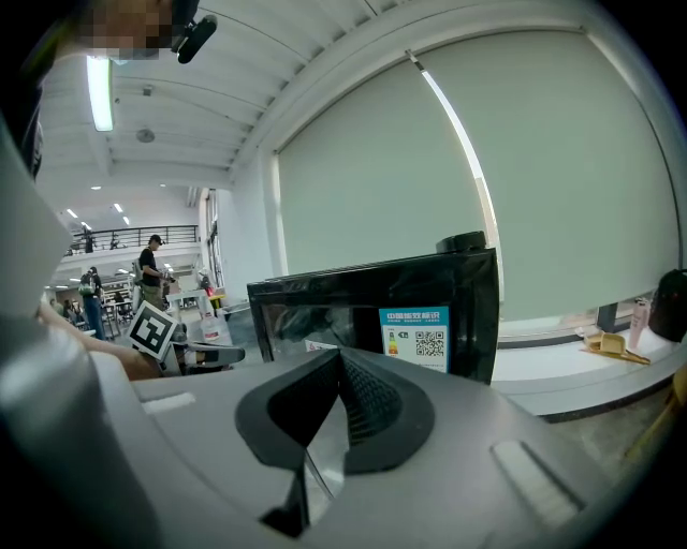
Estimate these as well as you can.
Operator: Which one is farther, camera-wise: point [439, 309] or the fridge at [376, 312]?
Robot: fridge at [376, 312]
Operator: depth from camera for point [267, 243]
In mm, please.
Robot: 1738
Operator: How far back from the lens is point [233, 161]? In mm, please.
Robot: 2102
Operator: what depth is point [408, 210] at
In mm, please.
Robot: 1000
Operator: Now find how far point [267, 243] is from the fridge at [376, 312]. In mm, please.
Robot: 1819
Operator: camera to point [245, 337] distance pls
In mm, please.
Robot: 1375
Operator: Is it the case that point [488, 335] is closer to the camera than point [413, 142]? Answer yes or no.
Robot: Yes
